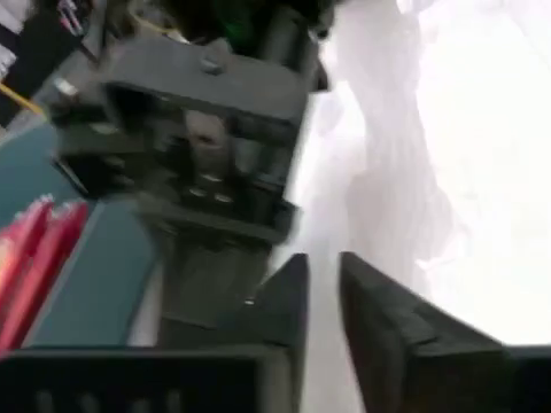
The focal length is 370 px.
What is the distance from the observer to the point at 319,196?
0.287 meters

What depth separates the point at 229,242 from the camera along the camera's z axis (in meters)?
0.147

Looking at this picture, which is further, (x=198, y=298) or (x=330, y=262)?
(x=330, y=262)

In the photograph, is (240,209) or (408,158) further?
(408,158)

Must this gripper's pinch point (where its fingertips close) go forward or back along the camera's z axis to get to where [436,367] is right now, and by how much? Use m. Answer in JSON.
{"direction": "back", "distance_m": 0.061}

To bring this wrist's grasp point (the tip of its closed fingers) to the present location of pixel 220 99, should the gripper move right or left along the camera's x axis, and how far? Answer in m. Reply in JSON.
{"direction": "left", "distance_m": 0.029}

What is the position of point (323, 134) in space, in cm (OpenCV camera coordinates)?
(4.3, -6.4, 33.0)

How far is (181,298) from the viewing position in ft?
0.468

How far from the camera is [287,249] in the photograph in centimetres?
27.1

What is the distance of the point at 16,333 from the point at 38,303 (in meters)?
0.023

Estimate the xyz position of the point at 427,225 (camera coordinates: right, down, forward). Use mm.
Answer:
(94, 12, 224)

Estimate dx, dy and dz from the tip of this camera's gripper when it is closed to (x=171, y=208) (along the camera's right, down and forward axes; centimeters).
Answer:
(-5.4, -2.0, 3.0)

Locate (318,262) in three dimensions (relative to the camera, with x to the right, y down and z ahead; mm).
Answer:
(29, 38, 250)

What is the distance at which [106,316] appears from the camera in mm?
271

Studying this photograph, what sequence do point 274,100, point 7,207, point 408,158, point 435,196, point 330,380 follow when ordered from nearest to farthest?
point 274,100
point 330,380
point 435,196
point 408,158
point 7,207

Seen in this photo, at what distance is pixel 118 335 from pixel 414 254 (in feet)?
0.721

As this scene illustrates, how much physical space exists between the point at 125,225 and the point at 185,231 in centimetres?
17.8

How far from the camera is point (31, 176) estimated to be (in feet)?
1.253

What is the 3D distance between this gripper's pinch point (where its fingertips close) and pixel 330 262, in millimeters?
139

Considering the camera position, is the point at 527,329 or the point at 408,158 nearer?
the point at 527,329

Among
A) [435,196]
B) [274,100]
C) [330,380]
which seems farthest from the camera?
[435,196]

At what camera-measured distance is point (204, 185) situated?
132 mm

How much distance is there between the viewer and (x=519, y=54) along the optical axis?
268 mm

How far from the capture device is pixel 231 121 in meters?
0.103

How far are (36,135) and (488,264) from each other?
1.250 ft

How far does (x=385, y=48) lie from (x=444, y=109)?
0.404 ft

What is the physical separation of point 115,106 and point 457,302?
7.09 inches
